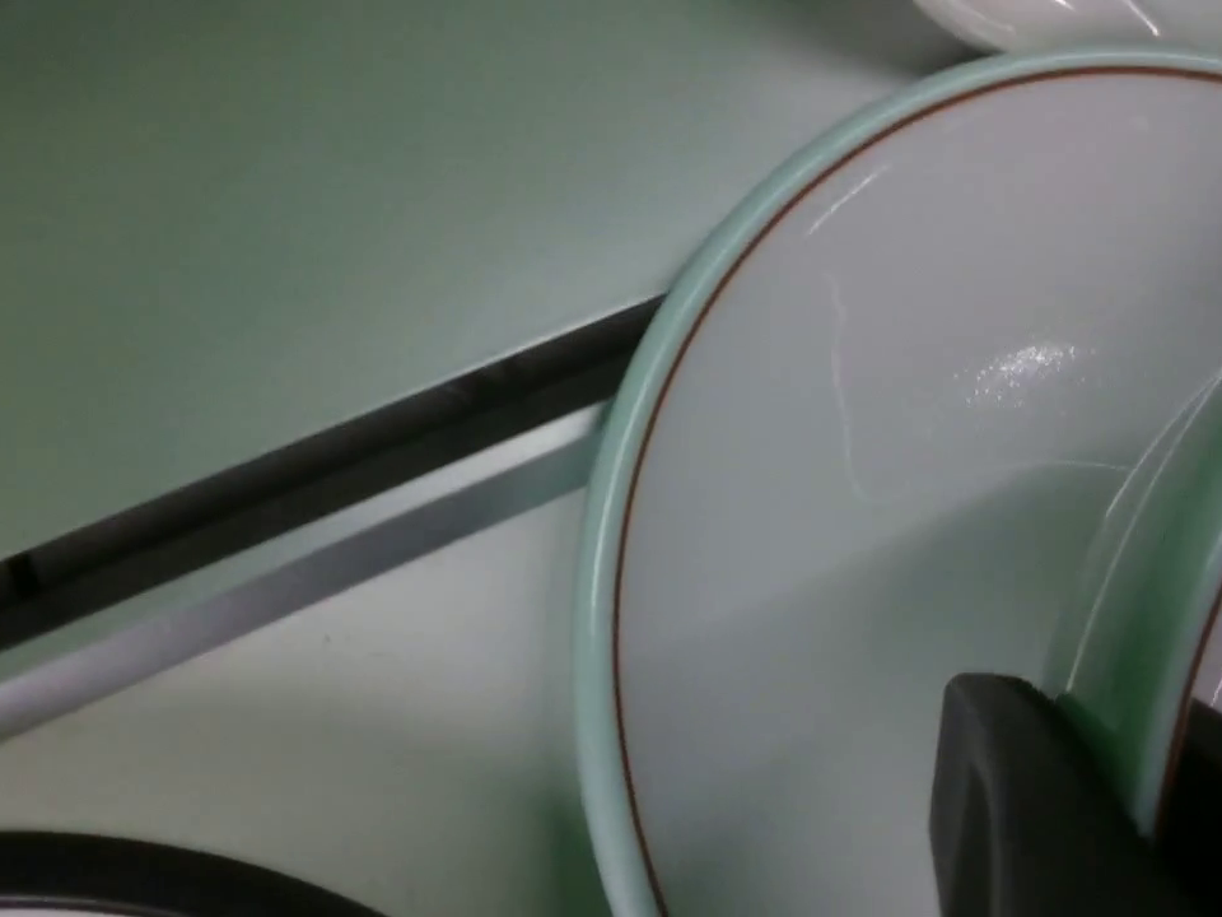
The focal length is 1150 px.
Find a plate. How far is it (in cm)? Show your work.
Position in the image: (960, 307)
Opposite edges: (680, 278), (1078, 567)
Apparent size = √((1078 − 680)² + (567 − 278)²) = 492 px
True size ≈ 7.3 cm
Depth = focal length × true size / apparent size = 1150 × 7.3 / 492 = 17.1 cm
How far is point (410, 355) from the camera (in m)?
0.16
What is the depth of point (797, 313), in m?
0.16
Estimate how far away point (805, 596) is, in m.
0.16
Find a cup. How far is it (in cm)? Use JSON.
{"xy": [1130, 670], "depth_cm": 10.8}
